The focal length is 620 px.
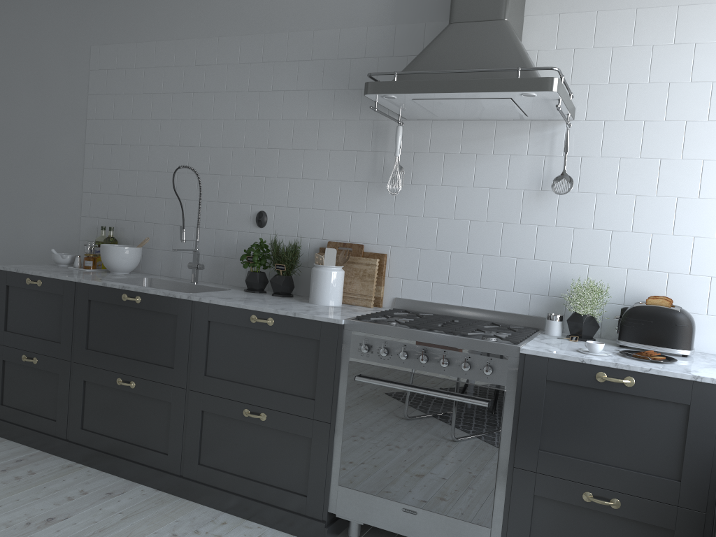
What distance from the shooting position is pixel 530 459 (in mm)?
2417

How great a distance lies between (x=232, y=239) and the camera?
3762 mm

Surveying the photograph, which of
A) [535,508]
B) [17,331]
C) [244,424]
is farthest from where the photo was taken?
[17,331]

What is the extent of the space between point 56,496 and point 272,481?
1.09 meters

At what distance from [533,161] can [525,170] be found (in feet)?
0.17

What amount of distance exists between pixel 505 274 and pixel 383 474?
112cm

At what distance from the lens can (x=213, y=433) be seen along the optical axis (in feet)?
10.1

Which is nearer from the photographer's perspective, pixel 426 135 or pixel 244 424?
pixel 244 424

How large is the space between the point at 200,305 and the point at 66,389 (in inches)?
42.8

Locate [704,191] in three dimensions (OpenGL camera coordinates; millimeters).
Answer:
(1500, 332, -2685)

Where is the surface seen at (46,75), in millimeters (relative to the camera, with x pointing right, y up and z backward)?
(-2228, 1378, -4436)

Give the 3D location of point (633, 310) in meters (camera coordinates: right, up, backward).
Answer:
(1.17, -0.18, -2.62)

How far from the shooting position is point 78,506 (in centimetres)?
298

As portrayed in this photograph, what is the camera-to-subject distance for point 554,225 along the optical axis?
9.69ft

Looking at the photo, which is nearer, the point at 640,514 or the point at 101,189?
the point at 640,514

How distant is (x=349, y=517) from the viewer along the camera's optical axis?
2766 mm

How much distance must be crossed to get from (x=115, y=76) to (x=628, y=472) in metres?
3.80

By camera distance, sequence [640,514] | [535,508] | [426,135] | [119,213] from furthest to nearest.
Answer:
[119,213], [426,135], [535,508], [640,514]

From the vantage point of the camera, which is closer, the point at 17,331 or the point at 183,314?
the point at 183,314

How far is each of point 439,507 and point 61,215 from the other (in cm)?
334

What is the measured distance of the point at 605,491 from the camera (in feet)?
7.55

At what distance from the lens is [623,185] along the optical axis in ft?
9.26

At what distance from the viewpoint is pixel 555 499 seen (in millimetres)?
2379
